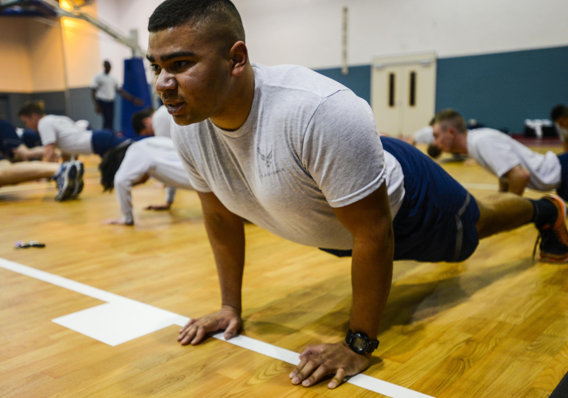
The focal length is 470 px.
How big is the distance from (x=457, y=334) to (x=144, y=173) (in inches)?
94.6

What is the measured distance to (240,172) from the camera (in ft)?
4.25

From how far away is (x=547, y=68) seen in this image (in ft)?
26.9

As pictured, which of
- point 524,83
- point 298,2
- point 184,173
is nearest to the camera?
point 184,173

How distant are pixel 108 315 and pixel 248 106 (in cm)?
93

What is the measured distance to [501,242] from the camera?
101 inches

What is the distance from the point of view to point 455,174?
5699 mm

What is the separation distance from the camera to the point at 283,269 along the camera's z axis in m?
2.16

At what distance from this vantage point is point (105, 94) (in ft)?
28.8

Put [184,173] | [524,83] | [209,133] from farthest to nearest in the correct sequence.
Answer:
[524,83], [184,173], [209,133]

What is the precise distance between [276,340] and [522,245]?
5.53ft

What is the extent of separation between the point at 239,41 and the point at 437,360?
968 mm

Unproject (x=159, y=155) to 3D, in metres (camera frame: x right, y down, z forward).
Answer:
(-0.85, -0.30, 3.19)

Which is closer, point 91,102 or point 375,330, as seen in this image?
point 375,330

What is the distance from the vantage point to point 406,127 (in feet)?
32.0

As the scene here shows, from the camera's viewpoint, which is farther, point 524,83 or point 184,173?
point 524,83

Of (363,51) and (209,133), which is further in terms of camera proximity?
(363,51)

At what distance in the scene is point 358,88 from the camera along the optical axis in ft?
33.4

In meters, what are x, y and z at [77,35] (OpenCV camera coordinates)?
(-4.37, -3.45, 9.92)

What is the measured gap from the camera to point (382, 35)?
31.6 ft

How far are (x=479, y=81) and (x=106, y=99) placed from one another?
7036 millimetres

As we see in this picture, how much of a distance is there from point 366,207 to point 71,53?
10.4 meters

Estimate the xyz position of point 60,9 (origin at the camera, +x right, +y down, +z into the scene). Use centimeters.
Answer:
(-321, -272, 673)
